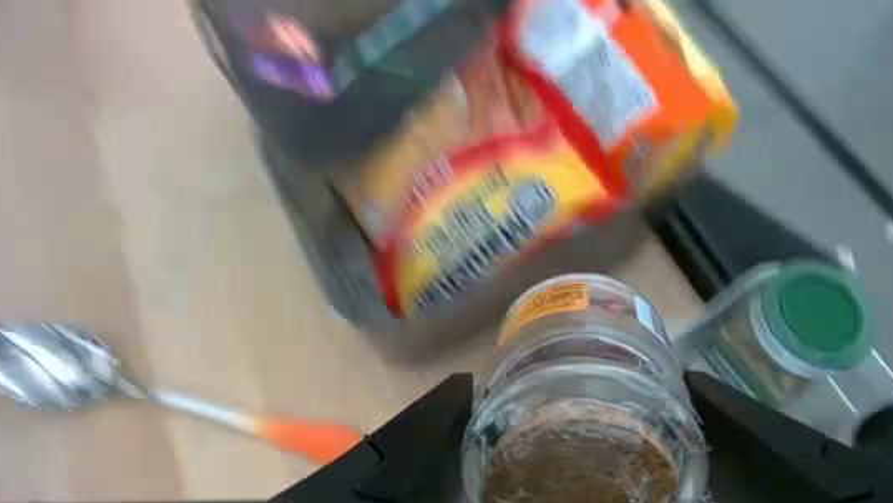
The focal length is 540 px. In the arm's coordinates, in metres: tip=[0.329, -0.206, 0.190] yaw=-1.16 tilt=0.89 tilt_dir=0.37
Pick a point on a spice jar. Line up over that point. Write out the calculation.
Spice jar: at (581, 435)
Where the gripper would land: (574, 391)
Offset right in the picture ≈ -0.004 m
Offset up in the picture ≈ -0.016 m
Picture right, in the arm's axes = (cos(yaw), sin(yaw)) = (cos(-1.16), sin(-1.16)) = (0.399, -0.917)
Picture up, in the arm's axes = (-sin(yaw), cos(yaw)) = (0.917, 0.399)
Move = offset right * picture right + offset up * picture up = -0.004 * (0.399, -0.917) + (-0.016) * (0.917, 0.399) = (-0.016, -0.003) m
Target = tip + move = (0.329, -0.206) + (-0.016, -0.003) = (0.313, -0.209) m
Distance to move = sqrt((-0.016)^2 + (-0.003)^2) = 0.016 m
Lined up before moving (within 0.02 m)? 0.016 < 0.02, so yes
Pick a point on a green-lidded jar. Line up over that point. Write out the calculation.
Green-lidded jar: at (814, 319)
Where the gripper would land: (574, 391)
Offset right in the picture ≈ 0.103 m
Offset up in the picture ≈ 0.058 m
Picture right, in the arm's axes = (cos(yaw), sin(yaw)) = (cos(-1.16), sin(-1.16)) = (0.399, -0.917)
Picture up, in the arm's axes = (-sin(yaw), cos(yaw)) = (0.917, 0.399)
Move = offset right * picture right + offset up * picture up = 0.103 * (0.399, -0.917) + 0.058 * (0.917, 0.399) = (0.094, -0.071) m
Target = tip + move = (0.329, -0.206) + (0.094, -0.071) = (0.423, -0.277) m
Distance to move = sqrt(0.094^2 + (-0.071)^2) = 0.118 m
Lined up before moving (within 0.02 m)? 0.118 >= 0.02, so no
